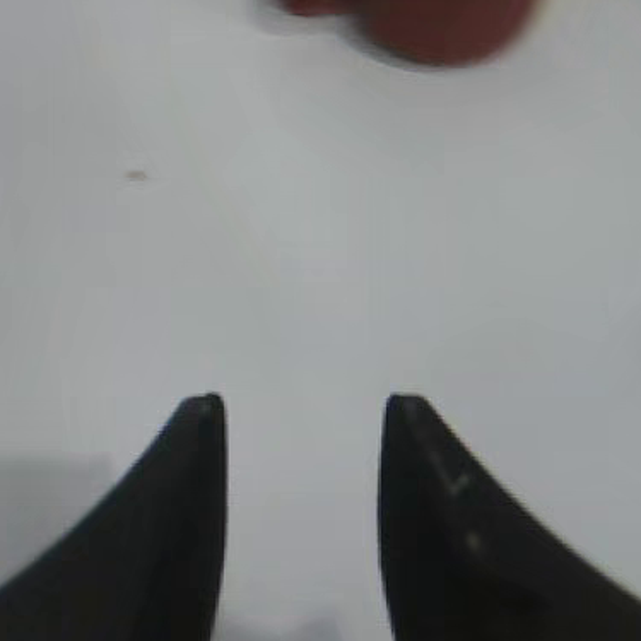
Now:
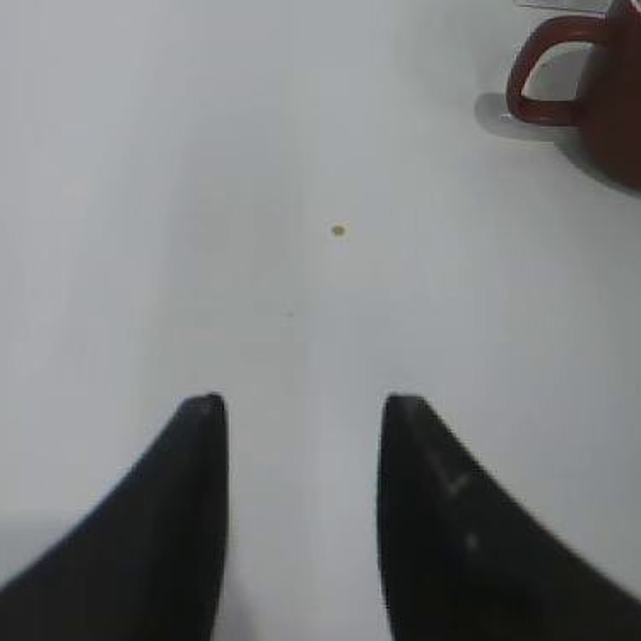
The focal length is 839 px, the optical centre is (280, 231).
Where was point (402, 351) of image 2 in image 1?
[223, 288]
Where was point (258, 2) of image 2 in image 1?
out of view
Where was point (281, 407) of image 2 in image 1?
[110, 381]
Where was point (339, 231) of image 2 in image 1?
[133, 175]
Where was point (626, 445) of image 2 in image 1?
[452, 326]
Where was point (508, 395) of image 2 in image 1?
[335, 306]
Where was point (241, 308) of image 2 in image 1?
[45, 285]
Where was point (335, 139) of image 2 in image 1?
[108, 73]
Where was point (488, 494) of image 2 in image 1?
on the gripper
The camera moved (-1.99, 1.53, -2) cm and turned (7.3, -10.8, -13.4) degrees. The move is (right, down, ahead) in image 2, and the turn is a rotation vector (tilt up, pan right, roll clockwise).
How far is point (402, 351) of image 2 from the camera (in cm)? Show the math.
Same point in image 1: (223, 288)
Lens distortion: small
Corrected for the turn = (223, 288) rotated by (-7.3, 10.8, 13.4) degrees = (356, 400)
Parallax in y = 400 - 351 = 49 px
Pixels from centre = 400 - 231 = 169 px
Depth = (focal length · move down - pixels from centre · move ahead) / parallax = (839 · 1.53 - 169 · (-2)) / 49 = (1283.67 - (-338)) / 49 = 1621.67 / 49 = 33.1 cm
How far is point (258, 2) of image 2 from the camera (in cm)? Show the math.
Same point in image 1: out of view, so can't triangulate
Estimated depth ≈ 50.0 cm
